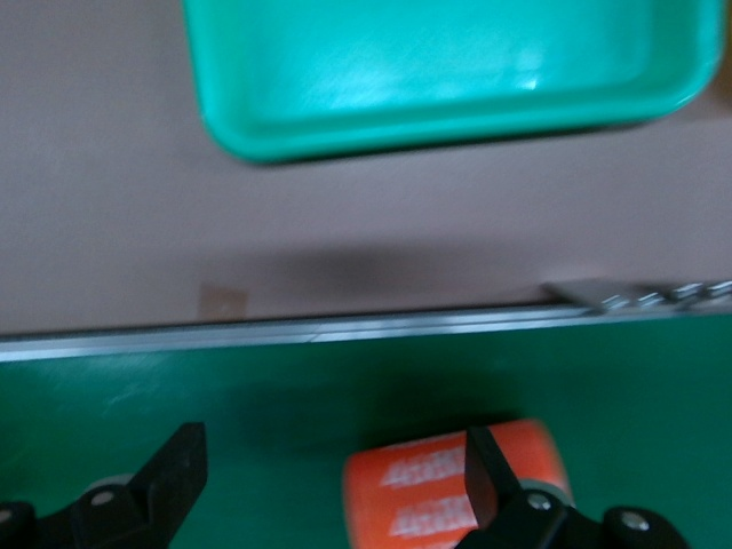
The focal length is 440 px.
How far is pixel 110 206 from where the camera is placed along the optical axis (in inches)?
10.24

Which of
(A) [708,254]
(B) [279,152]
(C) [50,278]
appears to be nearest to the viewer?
(B) [279,152]

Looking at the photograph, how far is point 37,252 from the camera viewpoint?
0.877 feet

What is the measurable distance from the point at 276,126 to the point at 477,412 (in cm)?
17.8

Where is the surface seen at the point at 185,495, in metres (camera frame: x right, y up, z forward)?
(-0.056, -0.067, 0.134)

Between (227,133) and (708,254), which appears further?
(708,254)

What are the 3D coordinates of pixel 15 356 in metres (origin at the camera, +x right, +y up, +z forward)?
(-0.165, -0.037, 0.204)

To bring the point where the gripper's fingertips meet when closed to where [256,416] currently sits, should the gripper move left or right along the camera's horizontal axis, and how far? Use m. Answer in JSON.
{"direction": "left", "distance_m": 0.041}

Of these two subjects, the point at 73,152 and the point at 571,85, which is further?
the point at 73,152

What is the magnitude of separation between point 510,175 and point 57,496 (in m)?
0.287

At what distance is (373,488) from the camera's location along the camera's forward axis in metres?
0.182

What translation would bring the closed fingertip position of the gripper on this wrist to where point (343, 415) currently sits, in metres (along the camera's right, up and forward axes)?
(-0.001, -0.004, 0.038)

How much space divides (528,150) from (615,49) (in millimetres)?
66

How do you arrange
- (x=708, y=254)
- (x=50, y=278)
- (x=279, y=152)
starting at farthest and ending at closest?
(x=50, y=278) > (x=708, y=254) > (x=279, y=152)

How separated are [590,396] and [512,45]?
18.2cm

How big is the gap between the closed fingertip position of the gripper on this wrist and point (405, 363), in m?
0.047

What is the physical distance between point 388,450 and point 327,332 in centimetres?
5.9

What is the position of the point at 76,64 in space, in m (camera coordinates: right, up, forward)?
(-0.164, 0.119, 0.246)

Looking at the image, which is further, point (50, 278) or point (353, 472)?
point (50, 278)

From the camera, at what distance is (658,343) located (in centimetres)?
18.9

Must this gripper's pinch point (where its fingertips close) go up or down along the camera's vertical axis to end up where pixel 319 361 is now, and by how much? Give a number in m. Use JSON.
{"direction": "up", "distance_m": 0.022}

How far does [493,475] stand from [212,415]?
13.8 cm

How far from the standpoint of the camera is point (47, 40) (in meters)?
0.244

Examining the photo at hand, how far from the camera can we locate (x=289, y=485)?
0.689ft

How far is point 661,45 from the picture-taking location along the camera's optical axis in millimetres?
221

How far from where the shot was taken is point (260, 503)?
213 millimetres

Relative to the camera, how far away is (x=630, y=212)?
24.7cm
